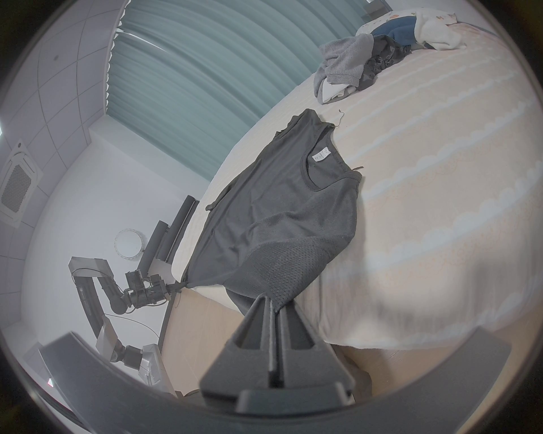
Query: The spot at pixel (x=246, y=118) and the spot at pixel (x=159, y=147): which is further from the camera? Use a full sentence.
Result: When the spot at pixel (x=246, y=118) and the spot at pixel (x=159, y=147) are compared by camera distance, the farther is the spot at pixel (x=159, y=147).
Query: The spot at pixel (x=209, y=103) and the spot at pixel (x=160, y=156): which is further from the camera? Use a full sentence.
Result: When the spot at pixel (x=209, y=103) and the spot at pixel (x=160, y=156) are compared by camera distance, the farther is the spot at pixel (x=160, y=156).
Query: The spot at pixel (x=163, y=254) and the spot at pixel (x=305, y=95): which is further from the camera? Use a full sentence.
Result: When the spot at pixel (x=163, y=254) and the spot at pixel (x=305, y=95) are compared by camera distance, the farther is the spot at pixel (x=163, y=254).
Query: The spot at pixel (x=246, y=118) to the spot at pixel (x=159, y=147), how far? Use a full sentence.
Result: The real-world distance between the spot at pixel (x=246, y=118) and the spot at pixel (x=159, y=147) is approximately 171 centimetres.
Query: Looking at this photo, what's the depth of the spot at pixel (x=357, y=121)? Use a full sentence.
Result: Looking through the camera, the spot at pixel (x=357, y=121) is about 21 centimetres away.
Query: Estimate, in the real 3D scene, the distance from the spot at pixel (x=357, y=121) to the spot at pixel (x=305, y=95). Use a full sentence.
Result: The distance of the spot at pixel (x=357, y=121) from the spot at pixel (x=305, y=95) is about 54 centimetres.
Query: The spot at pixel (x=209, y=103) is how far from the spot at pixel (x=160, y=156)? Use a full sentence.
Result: Measured in 3D, the distance from the spot at pixel (x=160, y=156) to the spot at pixel (x=209, y=103) is 142 centimetres.
